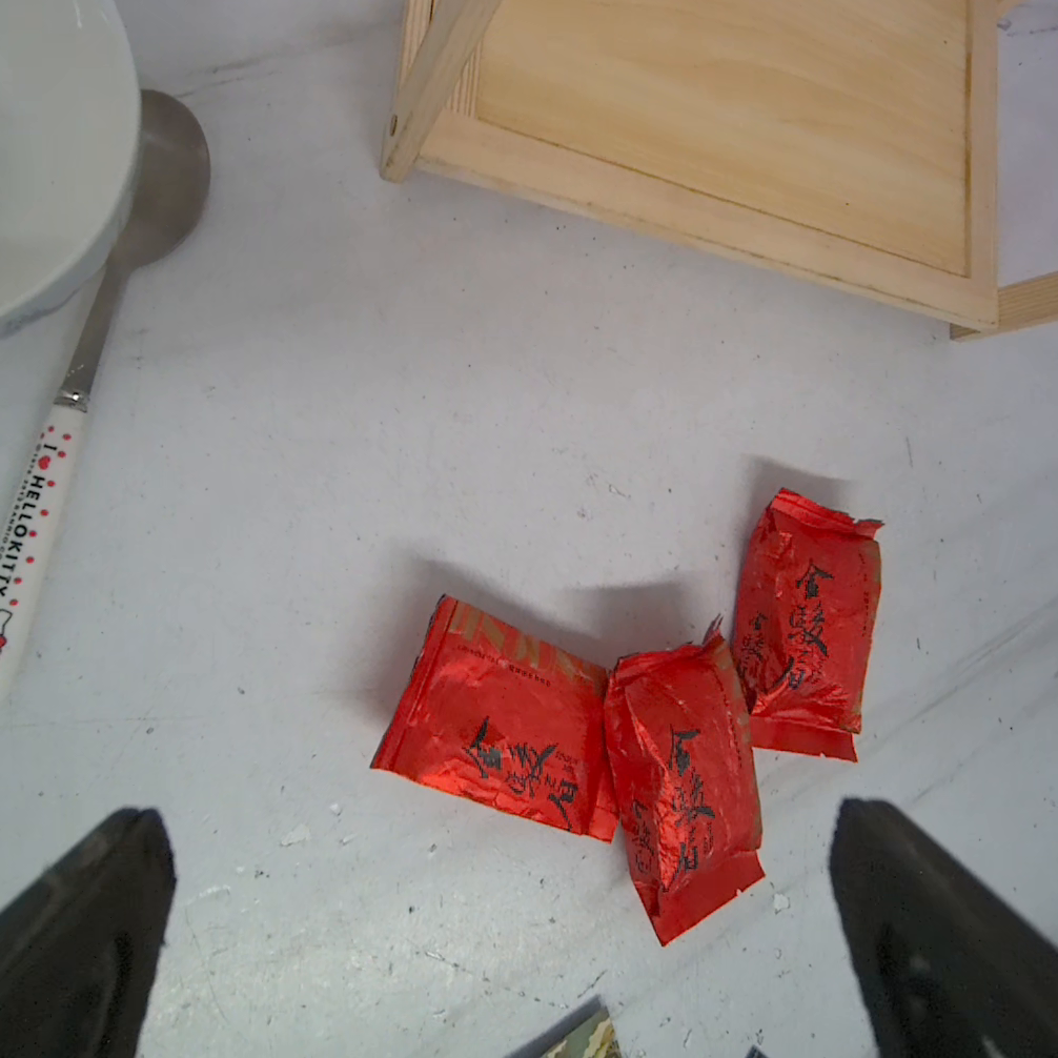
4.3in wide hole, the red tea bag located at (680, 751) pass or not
Yes
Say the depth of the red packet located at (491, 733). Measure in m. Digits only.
0.234
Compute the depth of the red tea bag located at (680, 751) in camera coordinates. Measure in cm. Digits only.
24.6
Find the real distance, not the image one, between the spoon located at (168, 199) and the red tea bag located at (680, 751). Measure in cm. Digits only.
24.1
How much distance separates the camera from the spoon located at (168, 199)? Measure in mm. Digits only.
221
